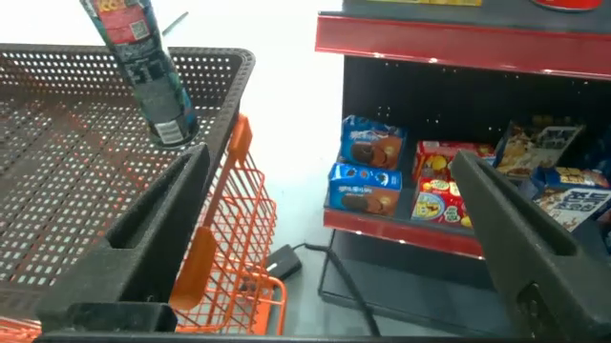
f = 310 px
Has point column 112, row 172 got more than 30 inches of space between it and the camera? (yes/no)
no
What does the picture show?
A gripper's dark fingers frame a view of a shopping basket with a tall cylindrical container over it, next to shelves holding small packaged goods.
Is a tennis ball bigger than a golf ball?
Yes, a tennis ball is bigger than a golf ball.
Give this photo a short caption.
Shopping basket beside stocked store shelves
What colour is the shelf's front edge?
The shelf's front edge is red.
Tell me the distance between the camera and point column 423, row 30. Report lengths in inches.
13.1
